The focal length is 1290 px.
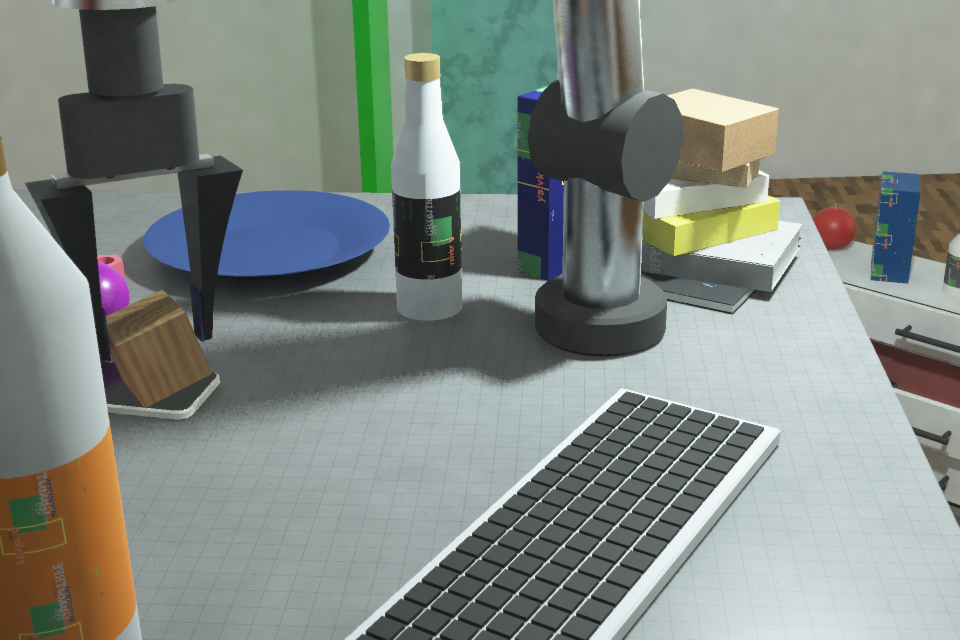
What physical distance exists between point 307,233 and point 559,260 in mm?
281

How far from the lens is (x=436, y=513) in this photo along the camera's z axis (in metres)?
0.875

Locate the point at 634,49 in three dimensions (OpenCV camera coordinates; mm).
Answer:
(120, -210, 1005)

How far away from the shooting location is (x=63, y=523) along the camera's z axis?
648 millimetres

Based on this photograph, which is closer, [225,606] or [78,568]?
[78,568]

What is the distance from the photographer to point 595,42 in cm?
98.9

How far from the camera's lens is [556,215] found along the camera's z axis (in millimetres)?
1221

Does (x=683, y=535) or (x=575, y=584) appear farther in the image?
(x=683, y=535)

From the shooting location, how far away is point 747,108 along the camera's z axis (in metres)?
1.194

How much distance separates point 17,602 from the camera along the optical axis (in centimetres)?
65.6

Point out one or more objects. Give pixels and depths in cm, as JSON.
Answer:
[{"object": "bottle", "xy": [426, 201], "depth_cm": 111.3}, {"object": "keyboard", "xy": [584, 530], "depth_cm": 82.4}]

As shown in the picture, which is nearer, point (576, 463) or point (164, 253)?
point (576, 463)

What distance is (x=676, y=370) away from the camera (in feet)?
3.493

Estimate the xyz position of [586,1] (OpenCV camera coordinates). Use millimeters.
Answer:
(80, -240, 974)

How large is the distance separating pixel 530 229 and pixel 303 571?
0.509 metres

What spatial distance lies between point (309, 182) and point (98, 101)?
3467mm

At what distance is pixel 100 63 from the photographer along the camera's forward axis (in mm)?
686

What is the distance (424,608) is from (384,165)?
9.556ft
